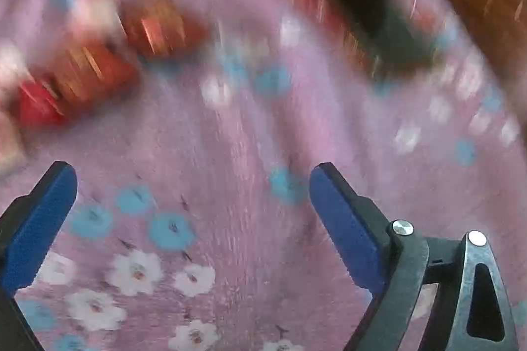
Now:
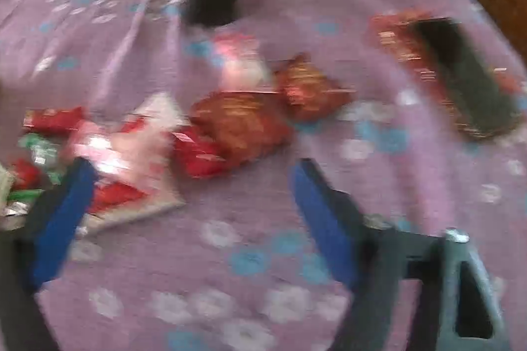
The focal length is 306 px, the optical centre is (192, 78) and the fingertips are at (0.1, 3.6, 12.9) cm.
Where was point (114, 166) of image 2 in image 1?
out of view
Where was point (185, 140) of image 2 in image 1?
[24, 91]
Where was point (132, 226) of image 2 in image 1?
out of view
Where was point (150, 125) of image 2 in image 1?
out of view
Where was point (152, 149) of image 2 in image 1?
out of view
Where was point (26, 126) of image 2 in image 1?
out of view
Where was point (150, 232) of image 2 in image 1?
out of view
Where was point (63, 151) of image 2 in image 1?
out of view
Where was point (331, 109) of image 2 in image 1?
[191, 48]
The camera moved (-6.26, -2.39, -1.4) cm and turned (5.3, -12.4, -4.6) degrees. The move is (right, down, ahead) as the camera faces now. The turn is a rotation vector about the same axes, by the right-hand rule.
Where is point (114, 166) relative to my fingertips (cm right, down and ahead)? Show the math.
Same point in image 1: out of view, so can't triangulate
Depth by eye ≈ 18.4 cm
Right of the camera ≈ -4.9 cm
Down from the camera ≈ 5.6 cm
Offset = (right, down, depth) − fingertips = (-4.9, 5.6, 18.4) − (0.1, 3.6, 12.9) = (-5.0, 2.0, 5.5) cm
Between the fingers? no
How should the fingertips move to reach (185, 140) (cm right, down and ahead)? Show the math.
Same point in image 1: (24, 91)
Lens distortion: too large to triangulate
Depth by eye ≈ 20.4 cm
Right of the camera = (x − centre x) × depth / focal length = (185 − 192) × 20.4 / 306 = -0.5 cm
Down from the camera = (y − centre y) × depth / focal length = (140 − 78) × 20.4 / 306 = 4.1 cm
Offset = (right, down, depth) − fingertips = (-0.5, 4.1, 20.4) − (0.1, 3.6, 12.9) = (-0.6, 0.5, 7.5) cm
Between the fingers? no
